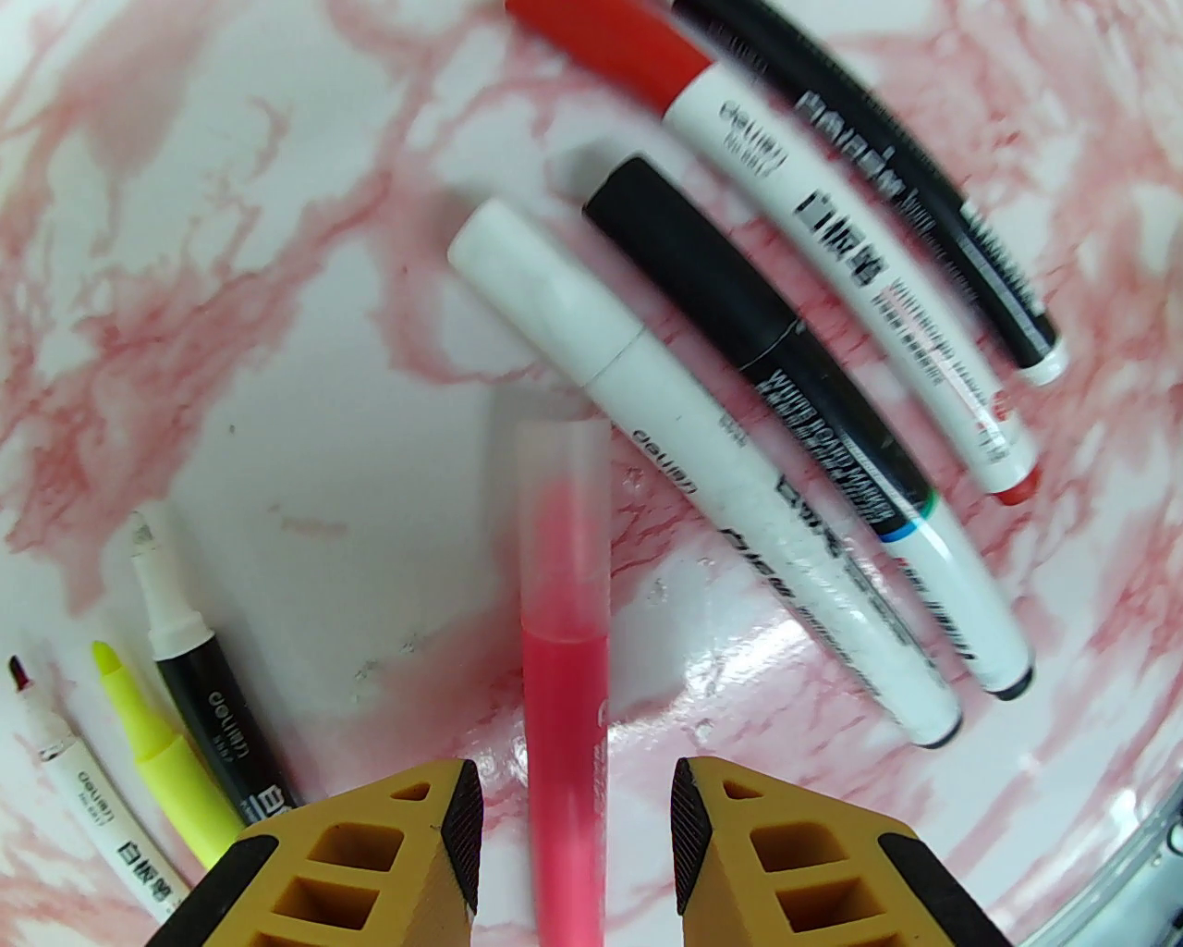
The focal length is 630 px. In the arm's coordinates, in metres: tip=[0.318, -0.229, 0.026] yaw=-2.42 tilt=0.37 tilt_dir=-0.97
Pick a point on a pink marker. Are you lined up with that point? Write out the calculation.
Pink marker: at (566, 719)
Spot straight below the gripper: (538, 731)
Offset right in the picture: about 0.005 m
Offset up in the picture: about 0.002 m
Picture right, in the arm's axes = (cos(yaw), sin(yaw)) = (cos(-2.42), sin(-2.42)) = (-0.751, -0.661)
Picture up, in the arm's axes = (-sin(yaw), cos(yaw)) = (0.661, -0.751)
Move = offset right * picture right + offset up * picture up = 0.005 * (-0.751, -0.661) + 0.002 * (0.661, -0.751) = (-0.002, -0.005) m
Target = tip + move = (0.318, -0.229) + (-0.002, -0.005) = (0.316, -0.234) m
Length of the move = sqrt((-0.002)^2 + (-0.005)^2) = 0.005 m
Lined up (within 0.02 m)? 0.005 < 0.02, so yes
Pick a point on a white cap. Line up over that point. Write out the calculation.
White cap: at (545, 286)
Spot straight below the gripper: (538, 731)
Offset right in the picture: about 0.001 m
Offset up in the picture: about 0.074 m
Picture right, in the arm's axes = (cos(yaw), sin(yaw)) = (cos(-2.42), sin(-2.42)) = (-0.751, -0.661)
Picture up, in the arm's axes = (-sin(yaw), cos(yaw)) = (0.661, -0.751)
Move = offset right * picture right + offset up * picture up = 0.001 * (-0.751, -0.661) + 0.074 * (0.661, -0.751) = (0.048, -0.056) m
Target = tip + move = (0.318, -0.229) + (0.048, -0.056) = (0.366, -0.285) m
Length of the move = sqrt(0.048^2 + (-0.056)^2) = 0.074 m
Already lined up (within 0.02 m)? 0.074 >= 0.02, so no
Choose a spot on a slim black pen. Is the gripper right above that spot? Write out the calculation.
Slim black pen: at (889, 183)
Spot straight below the gripper: (538, 731)
Offset right in the picture: about 0.067 m
Offset up in the picture: about 0.101 m
Picture right, in the arm's axes = (cos(yaw), sin(yaw)) = (cos(-2.42), sin(-2.42)) = (-0.751, -0.661)
Picture up, in the arm's axes = (-sin(yaw), cos(yaw)) = (0.661, -0.751)
Move = offset right * picture right + offset up * picture up = 0.067 * (-0.751, -0.661) + 0.101 * (0.661, -0.751) = (0.016, -0.120) m
Target = tip + move = (0.318, -0.229) + (0.016, -0.120) = (0.334, -0.349) m
Length of the move = sqrt(0.016^2 + (-0.120)^2) = 0.121 m
Lined up (within 0.02 m)? 0.121 >= 0.02, so no
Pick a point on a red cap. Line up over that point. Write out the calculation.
Red cap: at (613, 41)
Spot straight below the gripper: (538, 731)
Offset right in the picture: about 0.012 m
Offset up in the picture: about 0.121 m
Picture right, in the arm's axes = (cos(yaw), sin(yaw)) = (cos(-2.42), sin(-2.42)) = (-0.751, -0.661)
Picture up, in the arm's axes = (-sin(yaw), cos(yaw)) = (0.661, -0.751)
Move = offset right * picture right + offset up * picture up = 0.012 * (-0.751, -0.661) + 0.121 * (0.661, -0.751) = (0.071, -0.099) m
Target = tip + move = (0.318, -0.229) + (0.071, -0.099) = (0.389, -0.328) m
Length of the move = sqrt(0.071^2 + (-0.099)^2) = 0.122 m
Already lined up (within 0.02 m)? 0.122 >= 0.02, so no
